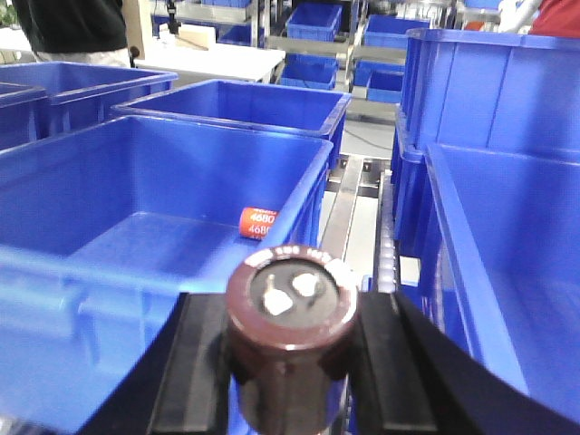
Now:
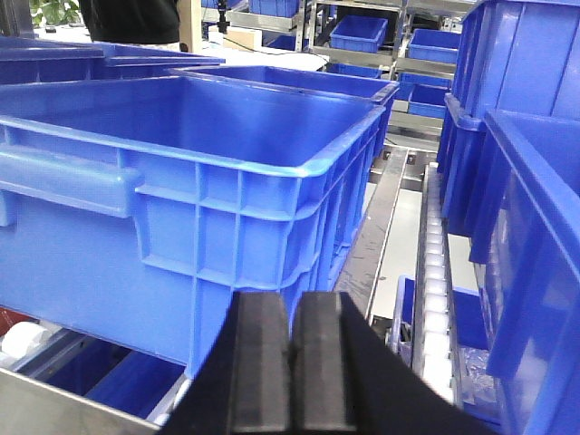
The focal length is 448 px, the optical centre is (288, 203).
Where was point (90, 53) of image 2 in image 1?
[32, 96]
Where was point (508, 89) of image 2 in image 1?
[447, 122]
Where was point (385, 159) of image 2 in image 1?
[342, 168]
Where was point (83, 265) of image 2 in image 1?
[36, 369]
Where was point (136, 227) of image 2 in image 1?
[84, 339]
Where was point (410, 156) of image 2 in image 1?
[365, 164]
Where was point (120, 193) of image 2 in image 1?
[64, 315]
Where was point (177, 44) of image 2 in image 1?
[126, 51]
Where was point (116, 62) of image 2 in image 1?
[61, 99]
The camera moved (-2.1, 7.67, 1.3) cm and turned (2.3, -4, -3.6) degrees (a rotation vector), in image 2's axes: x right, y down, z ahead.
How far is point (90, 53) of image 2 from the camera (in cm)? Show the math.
Match in image 1: (32, 96)
Lens distortion: small
With the camera's turn undone = (32, 96) rotated by (-2.3, 4, 3.6) degrees = (80, 104)
Parallax in y = 104 - 53 = 51 px
Pixels from centre = 104 - 203 = -99 px
Depth = (focal length × move down - pixels from centre × move ahead) / parallax = (448 × 7.67 - (-99) × 1.3) / 51 = (3436.16 - (-128.7)) / 51 = 3564.86 / 51 = 69.9 cm
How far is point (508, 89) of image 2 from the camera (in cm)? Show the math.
Match in image 1: (447, 122)
Lens distortion: small
With the camera's turn undone = (447, 122) rotated by (-2.3, 4, 3.6) degrees = (486, 150)
Parallax in y = 150 - 89 = 61 px
Pixels from centre = 150 - 203 = -53 px
Depth = (focal length × move down - pixels from centre × move ahead) / parallax = (448 × 7.67 - (-53) × 1.3) / 61 = (3436.16 - (-68.9)) / 61 = 3505.06 / 61 = 57.5 cm
